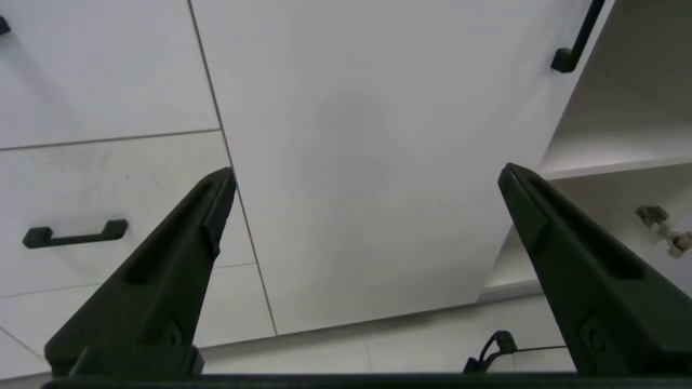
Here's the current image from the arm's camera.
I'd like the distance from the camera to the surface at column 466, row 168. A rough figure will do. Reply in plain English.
I'd estimate 445 millimetres.
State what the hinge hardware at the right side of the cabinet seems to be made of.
The hinge hardware seems to be made of metal.
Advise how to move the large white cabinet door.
Pull or push gently by its handle.
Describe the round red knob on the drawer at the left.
It's a black bar handle, not a round red knob.
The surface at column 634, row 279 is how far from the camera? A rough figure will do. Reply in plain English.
The depth is 81 millimetres.
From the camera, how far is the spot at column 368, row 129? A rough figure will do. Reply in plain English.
Maybe 383 millimetres.
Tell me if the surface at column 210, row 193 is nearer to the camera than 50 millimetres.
No
